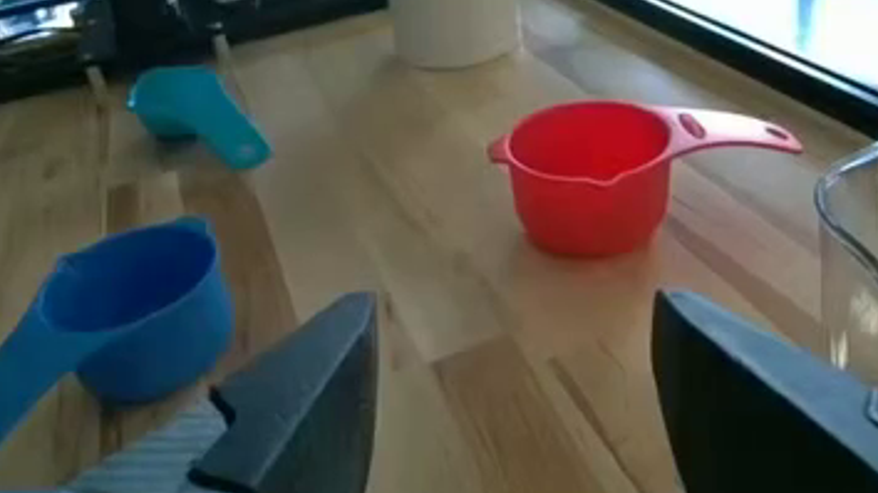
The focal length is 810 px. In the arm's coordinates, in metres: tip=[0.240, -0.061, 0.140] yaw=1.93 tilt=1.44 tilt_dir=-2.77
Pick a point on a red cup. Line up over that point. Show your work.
Red cup: pixel (591, 149)
Spot straight below the gripper: below the image
Error right in the image ≈ 0.047 m
Error up in the image ≈ 0.275 m
Image right, in the arm's axes = (cos(yaw), sin(yaw)) = (cos(1.93), sin(1.93)) = (-0.352, 0.936)
Image up, in the arm's axes = (-sin(yaw), cos(yaw)) = (-0.936, -0.352)
Move = error right × image right + error up × image up = 0.047 × (-0.352, 0.936) + 0.275 × (-0.936, -0.352) = (-0.274, -0.053) m
Target = tip + move = (0.240, -0.061) + (-0.274, -0.053) = (-0.034, -0.114) m
Length of the move = √((-0.274)² + (-0.053)²) = 0.279 m
Lined up before moving (within 0.02 m)? 0.279 ≥ 0.02, so no
